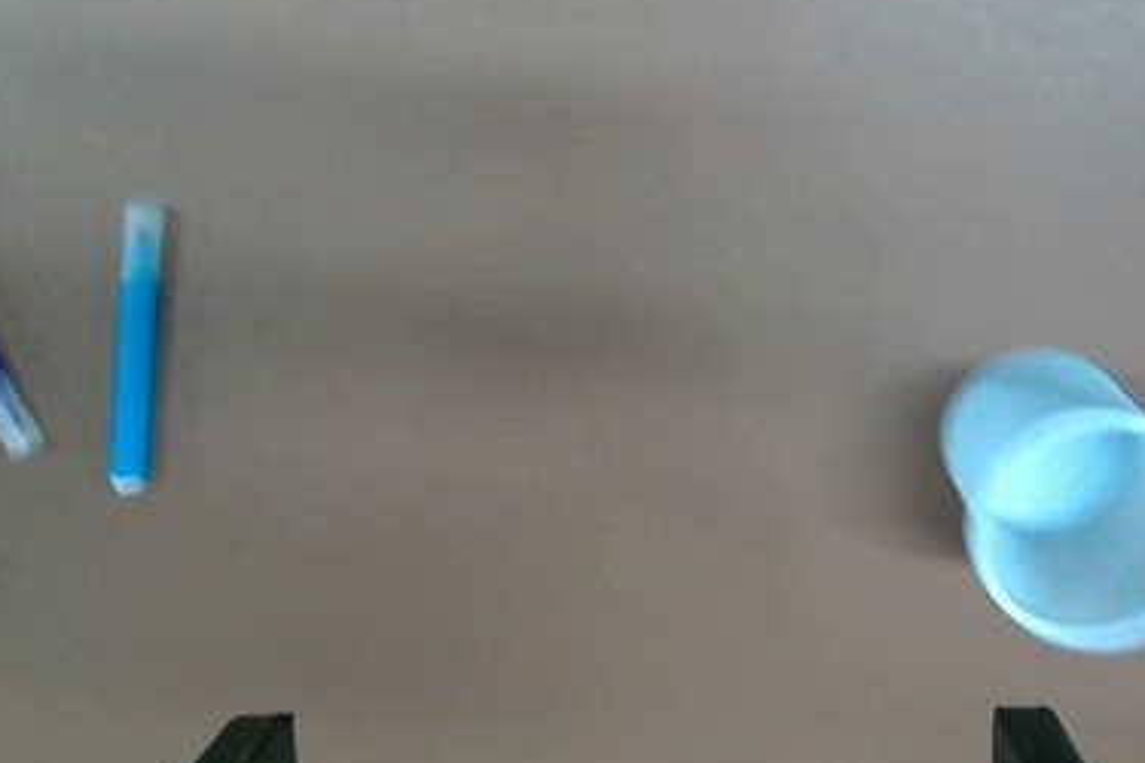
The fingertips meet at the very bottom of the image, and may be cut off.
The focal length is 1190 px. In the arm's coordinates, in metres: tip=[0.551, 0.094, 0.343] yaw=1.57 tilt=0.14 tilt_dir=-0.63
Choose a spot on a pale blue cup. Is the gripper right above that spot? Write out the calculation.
Pale blue cup: at (1100, 517)
Going straight down, the gripper lands at: (758, 253)
Gap right in the image ~ 0.146 m
Gap up in the image ~ -0.112 m
Image right, in the arm's axes = (cos(yaw), sin(yaw)) = (cos(1.57), sin(1.57)) = (0.001, 1.000)
Image up, in the arm's axes = (-sin(yaw), cos(yaw)) = (-1.000, 0.001)
Move = gap right * image right + gap up * image up = 0.146 * (0.001, 1.000) + (-0.112) * (-1.000, 0.001) = (0.112, 0.146) m
New position = tip + move = (0.551, 0.094) + (0.112, 0.146) = (0.663, 0.240) m
Length of the move = sqrt(0.112**2 + 0.146**2) = 0.184 m
Lined up (within 0.02 m)? 0.184 >= 0.02, so no
